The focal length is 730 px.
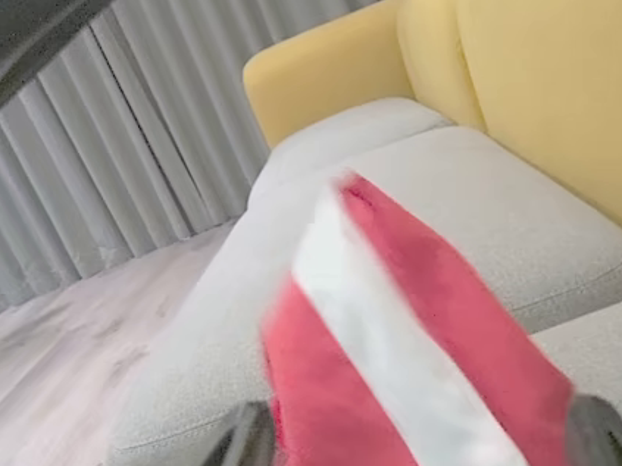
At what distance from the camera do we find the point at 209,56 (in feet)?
12.010

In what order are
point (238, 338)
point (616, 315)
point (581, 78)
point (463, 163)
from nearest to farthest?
point (616, 315) < point (238, 338) < point (581, 78) < point (463, 163)

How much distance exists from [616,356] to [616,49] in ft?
1.375

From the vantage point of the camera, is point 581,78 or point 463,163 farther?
point 463,163

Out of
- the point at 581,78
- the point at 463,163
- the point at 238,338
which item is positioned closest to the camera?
the point at 238,338

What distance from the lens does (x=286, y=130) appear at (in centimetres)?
295.0

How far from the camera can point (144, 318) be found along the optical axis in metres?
2.565

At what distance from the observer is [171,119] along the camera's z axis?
372.3cm

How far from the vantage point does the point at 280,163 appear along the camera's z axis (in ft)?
7.263

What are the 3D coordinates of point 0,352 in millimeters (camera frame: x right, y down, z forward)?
(-1208, 477, 2980)

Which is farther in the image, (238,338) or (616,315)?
(238,338)

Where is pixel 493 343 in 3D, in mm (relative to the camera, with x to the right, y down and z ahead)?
(72, 43, 279)

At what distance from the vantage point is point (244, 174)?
376.2 centimetres

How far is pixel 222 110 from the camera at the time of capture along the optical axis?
3.709 m

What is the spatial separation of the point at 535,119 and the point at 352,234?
34.14 inches

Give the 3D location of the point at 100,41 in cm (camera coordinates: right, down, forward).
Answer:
(-93.7, -84.5, 365.3)

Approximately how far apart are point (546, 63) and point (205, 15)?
9.448 ft

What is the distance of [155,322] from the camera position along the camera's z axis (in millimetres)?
2437

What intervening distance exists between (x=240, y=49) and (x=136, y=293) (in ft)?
4.309

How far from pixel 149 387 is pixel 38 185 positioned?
3.293m

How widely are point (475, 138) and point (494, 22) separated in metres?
0.207

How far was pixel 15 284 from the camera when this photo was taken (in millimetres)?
3887
